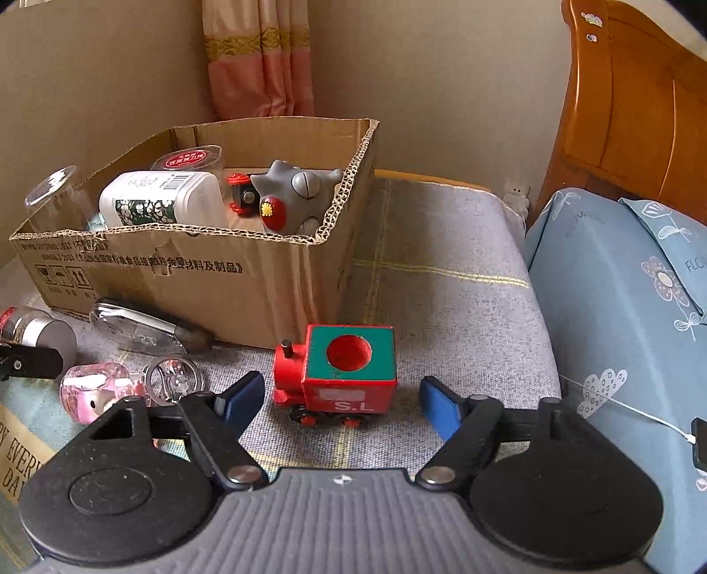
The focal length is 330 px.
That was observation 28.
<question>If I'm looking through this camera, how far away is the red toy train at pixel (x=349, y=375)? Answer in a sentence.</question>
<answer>It's 117 millimetres away.</answer>
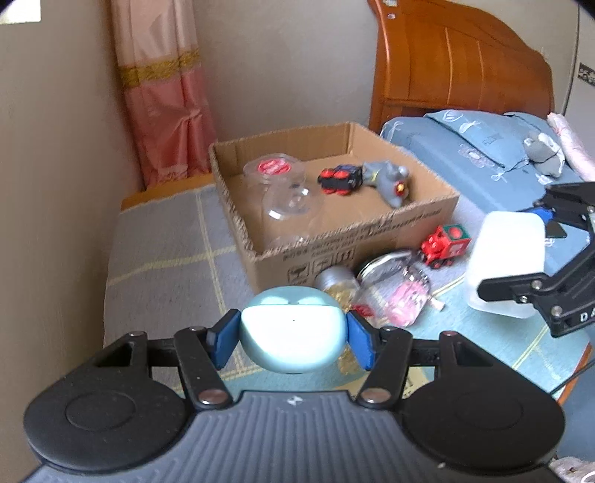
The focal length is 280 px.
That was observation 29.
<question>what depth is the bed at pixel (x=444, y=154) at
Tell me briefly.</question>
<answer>About 779 millimetres.</answer>
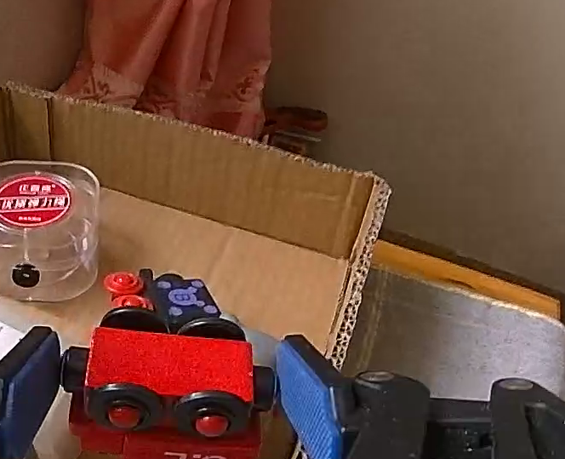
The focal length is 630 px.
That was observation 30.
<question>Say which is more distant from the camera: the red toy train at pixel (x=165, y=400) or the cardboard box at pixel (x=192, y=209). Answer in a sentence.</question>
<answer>The farther one is the cardboard box.</answer>
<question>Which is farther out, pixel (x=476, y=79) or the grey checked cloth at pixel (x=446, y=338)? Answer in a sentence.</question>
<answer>Pixel (x=476, y=79), it's more distant.</answer>
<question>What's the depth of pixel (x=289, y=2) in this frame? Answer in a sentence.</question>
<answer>I'd estimate 1005 millimetres.</answer>
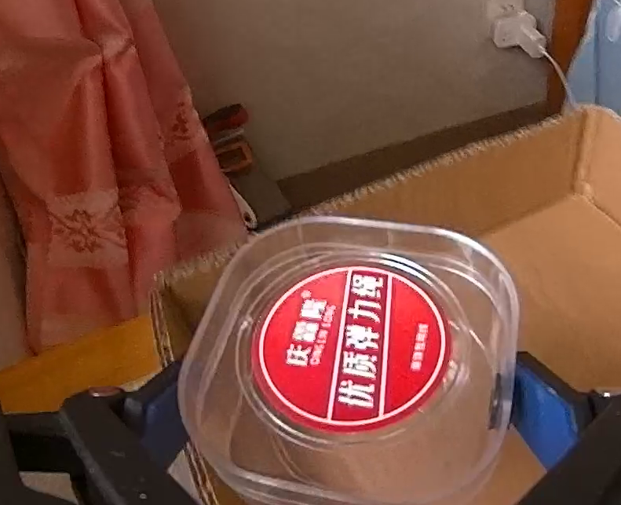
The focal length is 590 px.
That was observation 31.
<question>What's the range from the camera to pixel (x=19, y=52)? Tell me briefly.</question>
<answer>Estimated at 496 millimetres.</answer>
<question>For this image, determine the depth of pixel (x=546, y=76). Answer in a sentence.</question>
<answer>I'd say 1122 millimetres.</answer>
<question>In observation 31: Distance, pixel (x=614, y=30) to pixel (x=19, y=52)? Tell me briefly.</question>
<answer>Roughly 822 millimetres in a straight line.</answer>
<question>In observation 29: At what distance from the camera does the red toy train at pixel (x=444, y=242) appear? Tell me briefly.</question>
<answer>Close to 274 millimetres.</answer>
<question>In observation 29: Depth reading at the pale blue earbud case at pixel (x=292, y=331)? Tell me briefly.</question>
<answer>127 millimetres.</answer>
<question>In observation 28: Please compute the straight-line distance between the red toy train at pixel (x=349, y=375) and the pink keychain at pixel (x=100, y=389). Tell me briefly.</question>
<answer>127 millimetres</answer>
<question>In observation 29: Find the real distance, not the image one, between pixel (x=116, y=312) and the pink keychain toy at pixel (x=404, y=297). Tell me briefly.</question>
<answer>Approximately 298 millimetres.</answer>
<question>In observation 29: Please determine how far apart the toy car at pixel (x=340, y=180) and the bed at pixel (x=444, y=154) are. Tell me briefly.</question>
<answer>Best guess: 645 millimetres.</answer>
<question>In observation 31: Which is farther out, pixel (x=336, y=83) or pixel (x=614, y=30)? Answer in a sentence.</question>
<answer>That would be pixel (x=336, y=83).</answer>
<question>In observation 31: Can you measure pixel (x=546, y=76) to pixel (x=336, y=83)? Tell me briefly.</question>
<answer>Looks like 466 millimetres.</answer>
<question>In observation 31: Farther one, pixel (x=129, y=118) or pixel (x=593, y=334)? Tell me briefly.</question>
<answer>Pixel (x=129, y=118), I'd say.</answer>
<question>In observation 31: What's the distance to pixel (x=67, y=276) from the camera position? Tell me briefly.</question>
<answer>Estimated at 601 millimetres.</answer>
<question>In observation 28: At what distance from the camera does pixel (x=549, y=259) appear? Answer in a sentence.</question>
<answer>Pixel (x=549, y=259) sits about 694 millimetres away.</answer>
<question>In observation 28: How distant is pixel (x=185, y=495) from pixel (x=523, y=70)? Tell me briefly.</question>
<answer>Roughly 1076 millimetres.</answer>
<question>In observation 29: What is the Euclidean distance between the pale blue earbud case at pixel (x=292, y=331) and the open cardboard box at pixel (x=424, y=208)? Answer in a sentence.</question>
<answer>They're about 208 millimetres apart.</answer>
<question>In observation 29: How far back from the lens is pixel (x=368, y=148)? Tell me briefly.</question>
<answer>Maybe 424 millimetres.</answer>
